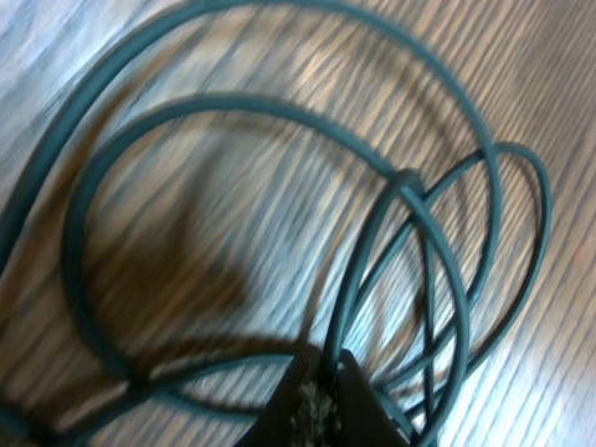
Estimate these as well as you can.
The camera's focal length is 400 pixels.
depth reading for point column 514, row 229:
0.145 m
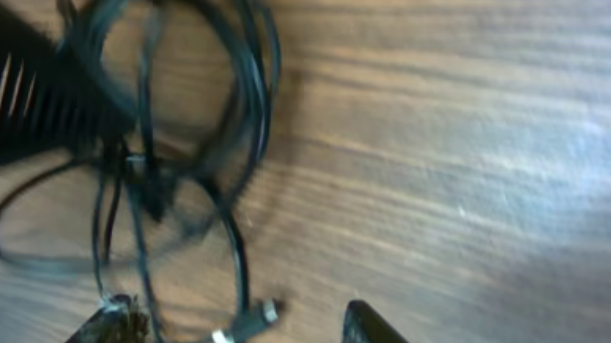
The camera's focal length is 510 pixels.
depth reading for point column 347, row 22:
0.227 m
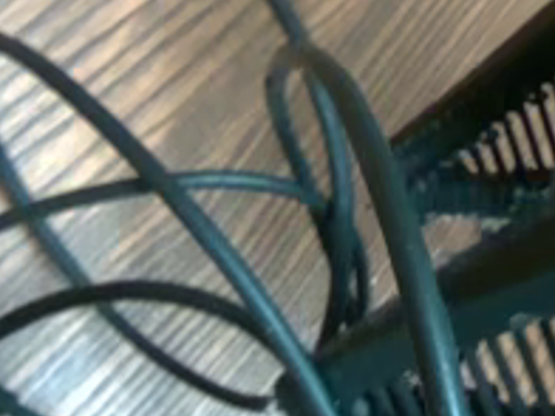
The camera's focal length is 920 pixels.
depth reading for point column 528, row 210:
0.142 m
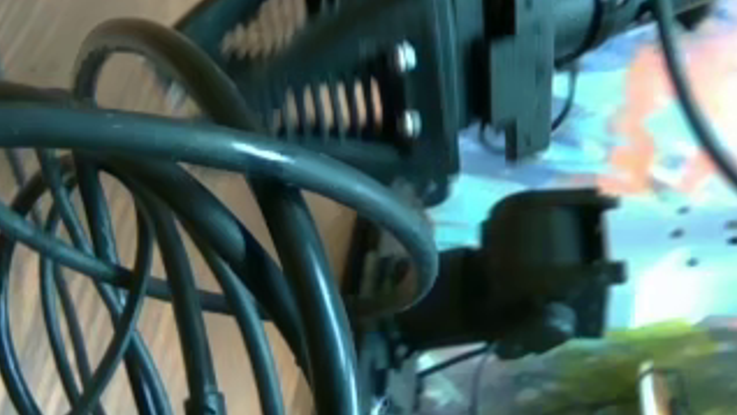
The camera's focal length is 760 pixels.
depth reading for point column 645, row 246:
0.409 m
